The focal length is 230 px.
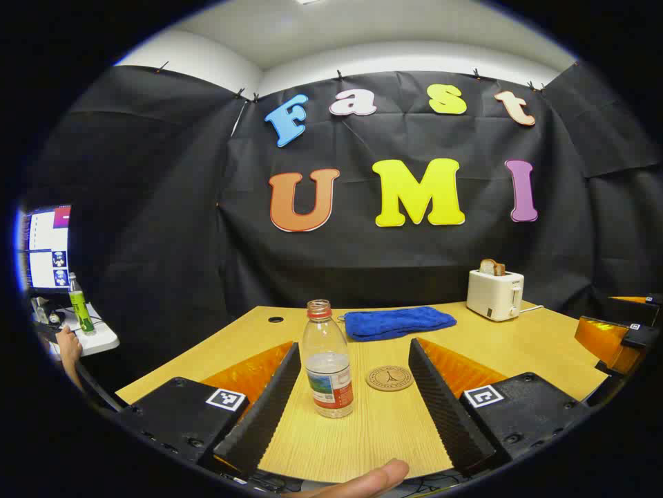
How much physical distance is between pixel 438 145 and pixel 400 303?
739 millimetres

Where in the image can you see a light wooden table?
(524, 346)

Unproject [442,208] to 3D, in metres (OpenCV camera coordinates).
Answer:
(0.405, -0.172, 0.719)

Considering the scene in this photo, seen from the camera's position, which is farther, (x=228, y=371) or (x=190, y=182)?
(x=190, y=182)

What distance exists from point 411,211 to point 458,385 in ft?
2.434

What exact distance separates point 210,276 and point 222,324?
0.235m

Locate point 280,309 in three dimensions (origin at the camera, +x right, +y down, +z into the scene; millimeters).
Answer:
(-198, 256, 781)

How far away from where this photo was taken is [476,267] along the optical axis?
0.702 m

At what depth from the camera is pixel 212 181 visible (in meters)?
0.783

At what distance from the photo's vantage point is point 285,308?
2.605ft

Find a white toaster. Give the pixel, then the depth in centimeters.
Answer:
[495,293], 50.9 centimeters

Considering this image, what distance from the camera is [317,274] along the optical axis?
0.802m

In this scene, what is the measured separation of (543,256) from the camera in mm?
555

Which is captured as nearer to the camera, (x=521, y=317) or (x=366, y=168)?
(x=521, y=317)

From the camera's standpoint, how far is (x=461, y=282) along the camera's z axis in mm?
728

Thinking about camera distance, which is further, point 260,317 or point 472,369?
point 260,317

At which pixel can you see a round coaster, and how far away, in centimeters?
(389, 377), 33.5 centimeters

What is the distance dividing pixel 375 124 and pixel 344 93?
10.76 inches

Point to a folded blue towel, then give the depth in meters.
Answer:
[396,322], 0.555 meters

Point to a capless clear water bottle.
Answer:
(327,360)

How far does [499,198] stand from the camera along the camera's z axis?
2.118 ft

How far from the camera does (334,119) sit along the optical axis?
0.803 m
